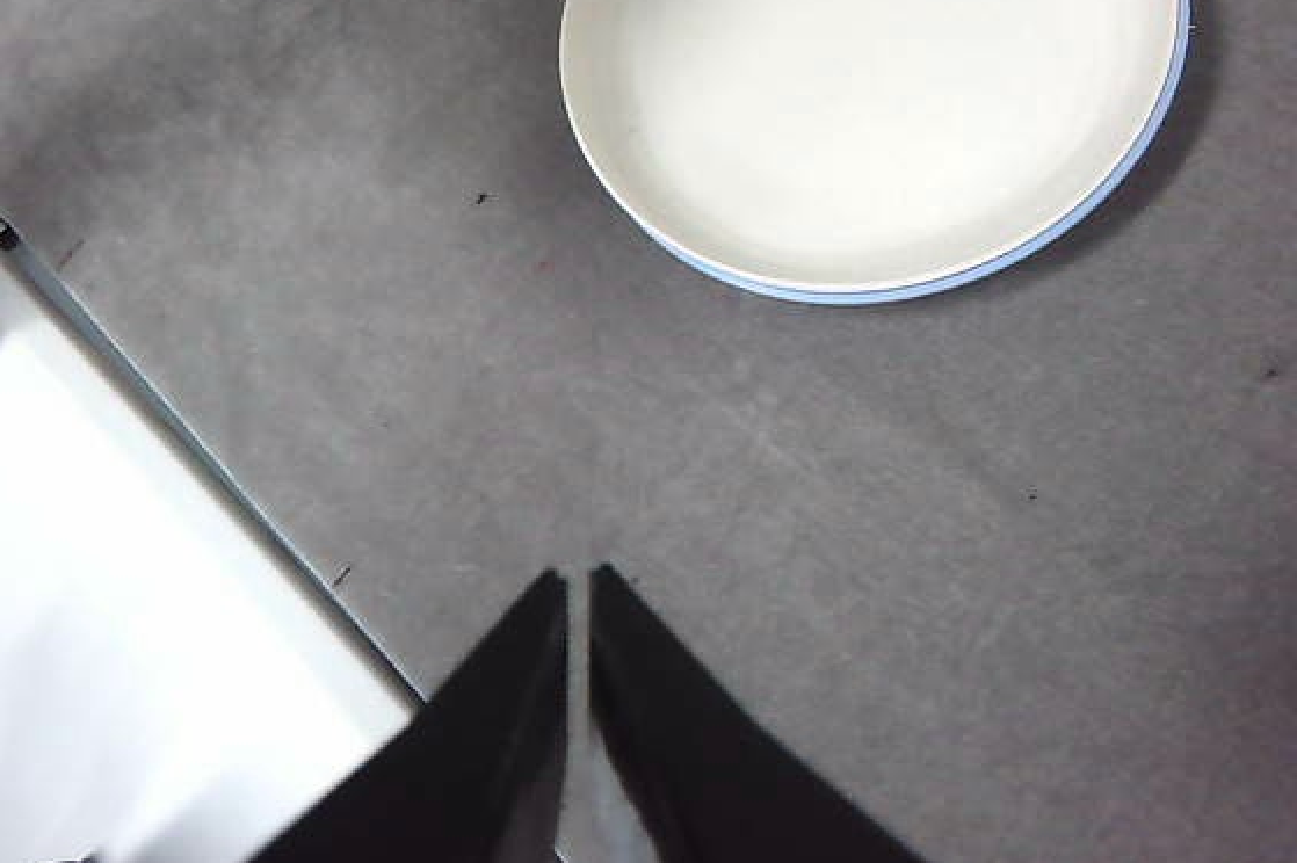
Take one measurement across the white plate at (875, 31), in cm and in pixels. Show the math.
True span ≈ 20.4 cm
Edges: (562, 51), (1182, 51)
Span in pixels = 1182 − 562 = 620 px
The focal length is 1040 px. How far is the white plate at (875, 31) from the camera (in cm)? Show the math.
Depth = focal length × true span ÷ span in pixels = 1040 × 20.4 ÷ 620 = 34.2 cm
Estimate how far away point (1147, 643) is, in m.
0.296
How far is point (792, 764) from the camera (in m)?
0.081
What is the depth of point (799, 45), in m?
0.387
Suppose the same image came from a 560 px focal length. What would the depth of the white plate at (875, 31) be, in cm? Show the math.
Depth = focal length × true span ÷ span in pixels = 560 × 20.4 ÷ 620 = 18.4 cm
